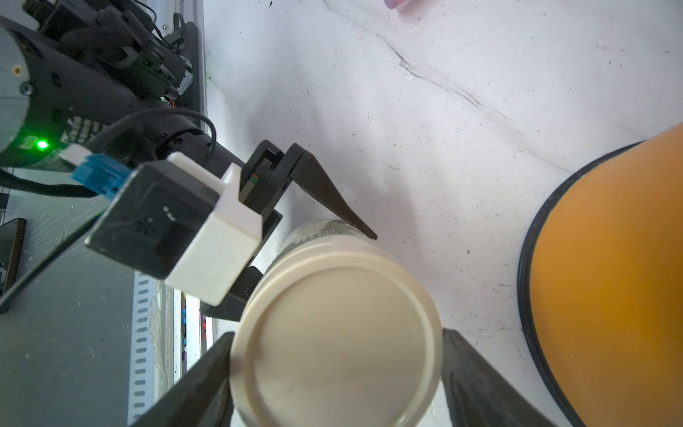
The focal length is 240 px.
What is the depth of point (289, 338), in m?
0.083
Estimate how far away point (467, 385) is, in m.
0.076
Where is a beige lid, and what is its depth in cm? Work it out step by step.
Position in the image: (335, 356)
Opposite edges: (234, 339), (441, 339)
Apparent span = 441 - 234 = 207 px
True span ≈ 7.1 cm
Distance from the camera = focal length · true span / apparent span = 240 · 7.1 / 207 = 8.2 cm
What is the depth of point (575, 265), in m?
0.169
